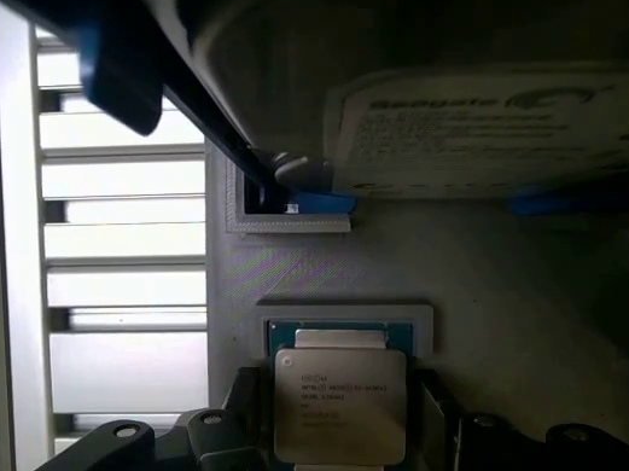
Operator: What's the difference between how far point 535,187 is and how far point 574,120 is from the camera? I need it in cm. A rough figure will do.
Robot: 7
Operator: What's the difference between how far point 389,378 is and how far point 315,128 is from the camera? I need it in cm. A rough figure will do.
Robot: 8
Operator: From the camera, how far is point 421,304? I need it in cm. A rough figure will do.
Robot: 15
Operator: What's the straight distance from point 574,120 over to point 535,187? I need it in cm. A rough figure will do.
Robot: 8
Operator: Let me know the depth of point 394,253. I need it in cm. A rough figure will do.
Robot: 16
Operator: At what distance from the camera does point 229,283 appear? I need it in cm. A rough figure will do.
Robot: 16
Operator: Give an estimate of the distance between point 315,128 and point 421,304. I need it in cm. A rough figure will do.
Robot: 10
